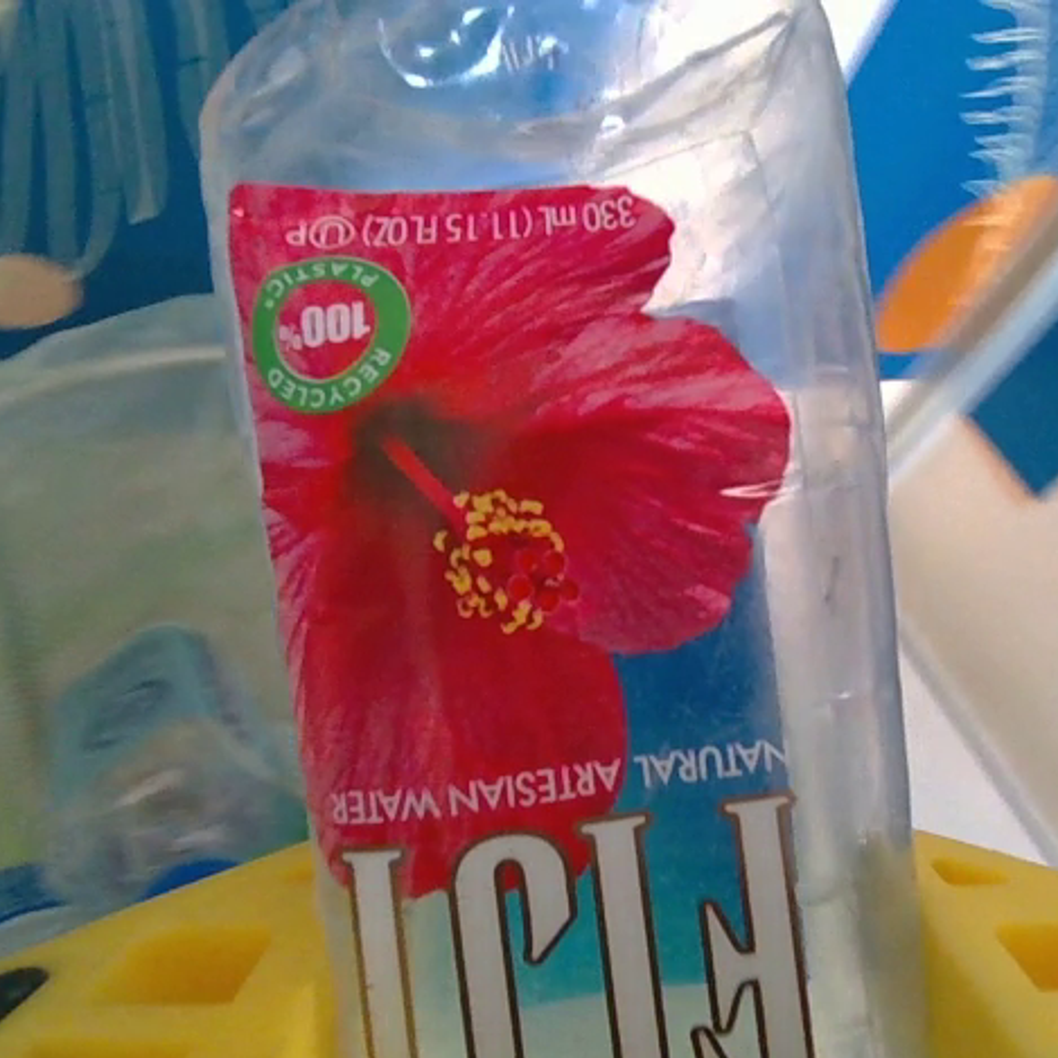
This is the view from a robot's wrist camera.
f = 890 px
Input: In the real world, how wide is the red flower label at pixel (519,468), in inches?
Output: Looks like 1.5 inches.
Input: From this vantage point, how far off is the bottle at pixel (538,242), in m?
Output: Roughly 0.064 meters.
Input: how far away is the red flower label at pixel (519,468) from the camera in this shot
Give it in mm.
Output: I'd say 62 millimeters.
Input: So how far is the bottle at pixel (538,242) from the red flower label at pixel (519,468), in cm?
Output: I'd say 1.7 centimeters.
